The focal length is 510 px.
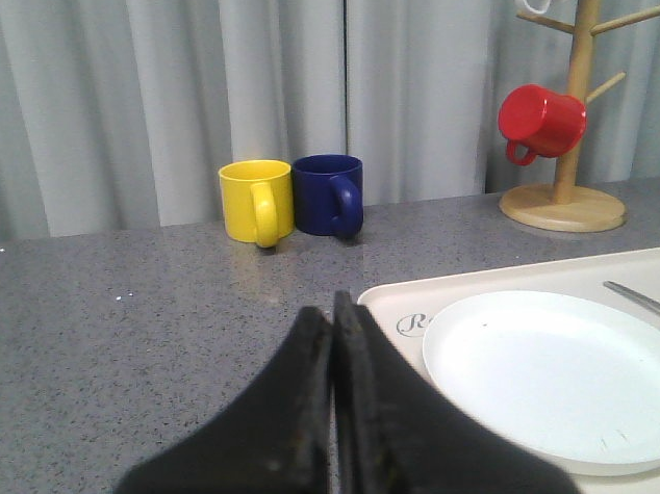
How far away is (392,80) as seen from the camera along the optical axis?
65.8 cm

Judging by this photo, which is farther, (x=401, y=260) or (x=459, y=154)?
(x=459, y=154)

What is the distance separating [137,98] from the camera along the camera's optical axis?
0.630m

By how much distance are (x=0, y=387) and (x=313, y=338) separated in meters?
0.394

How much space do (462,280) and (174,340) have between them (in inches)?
10.73

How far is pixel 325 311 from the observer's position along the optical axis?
0.471 metres

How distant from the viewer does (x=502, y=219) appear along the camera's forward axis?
2.133 feet

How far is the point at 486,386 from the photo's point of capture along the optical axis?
0.371m

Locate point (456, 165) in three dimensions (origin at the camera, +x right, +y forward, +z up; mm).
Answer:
(178, 716, 115)

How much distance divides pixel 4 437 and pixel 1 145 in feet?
1.381

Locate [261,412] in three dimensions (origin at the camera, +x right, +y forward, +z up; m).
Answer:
(-0.010, 0.074, -0.023)

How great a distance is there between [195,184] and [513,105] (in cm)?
40.6

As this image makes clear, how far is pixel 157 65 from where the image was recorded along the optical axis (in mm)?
597

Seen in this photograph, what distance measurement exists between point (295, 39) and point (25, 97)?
12.65 inches

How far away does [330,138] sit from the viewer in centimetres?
67.0

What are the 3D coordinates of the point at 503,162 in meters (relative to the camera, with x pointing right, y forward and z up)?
(0.252, 0.738, 0.123)

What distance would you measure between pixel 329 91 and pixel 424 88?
0.420ft

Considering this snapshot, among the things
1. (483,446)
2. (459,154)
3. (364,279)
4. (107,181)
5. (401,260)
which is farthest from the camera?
(459,154)

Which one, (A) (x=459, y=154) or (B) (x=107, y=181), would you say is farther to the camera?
(A) (x=459, y=154)

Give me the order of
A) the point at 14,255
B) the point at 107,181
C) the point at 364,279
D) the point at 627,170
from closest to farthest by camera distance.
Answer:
the point at 364,279 < the point at 14,255 < the point at 107,181 < the point at 627,170

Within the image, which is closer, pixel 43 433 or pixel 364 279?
pixel 43 433

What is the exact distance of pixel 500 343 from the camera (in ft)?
1.362

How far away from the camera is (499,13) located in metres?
0.638
